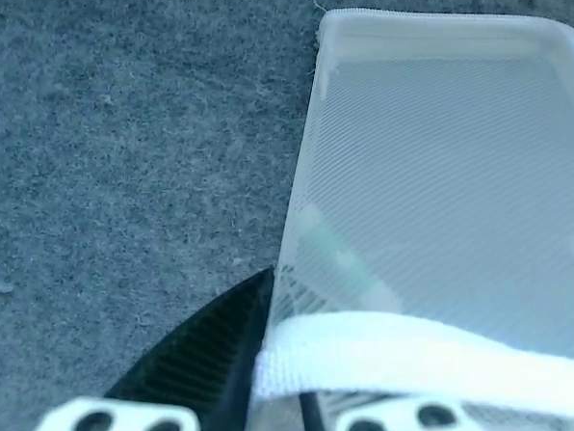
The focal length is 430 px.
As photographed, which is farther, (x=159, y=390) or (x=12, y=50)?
(x=12, y=50)

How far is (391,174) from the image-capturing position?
8.30 inches

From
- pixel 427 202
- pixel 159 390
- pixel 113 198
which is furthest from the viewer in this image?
pixel 113 198

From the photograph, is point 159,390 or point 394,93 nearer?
point 159,390

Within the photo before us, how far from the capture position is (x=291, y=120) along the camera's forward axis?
0.241 m

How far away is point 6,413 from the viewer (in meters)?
0.268

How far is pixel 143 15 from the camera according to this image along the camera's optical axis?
23.9cm

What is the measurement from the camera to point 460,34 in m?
0.223

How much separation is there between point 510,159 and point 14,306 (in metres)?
0.286

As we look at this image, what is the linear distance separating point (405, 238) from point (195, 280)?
0.125 m

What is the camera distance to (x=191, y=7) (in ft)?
0.783

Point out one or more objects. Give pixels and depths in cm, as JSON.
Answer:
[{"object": "pouch", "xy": [443, 180], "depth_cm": 20.7}]

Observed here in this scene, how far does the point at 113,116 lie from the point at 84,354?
0.141 m

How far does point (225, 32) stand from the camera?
0.787ft

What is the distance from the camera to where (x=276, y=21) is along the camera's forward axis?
9.34 inches

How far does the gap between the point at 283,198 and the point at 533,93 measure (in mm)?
137

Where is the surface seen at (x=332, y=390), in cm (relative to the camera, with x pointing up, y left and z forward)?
(-3.4, -0.9, 8.6)

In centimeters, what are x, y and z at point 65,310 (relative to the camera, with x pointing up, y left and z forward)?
(-5.6, 13.0, 25.8)
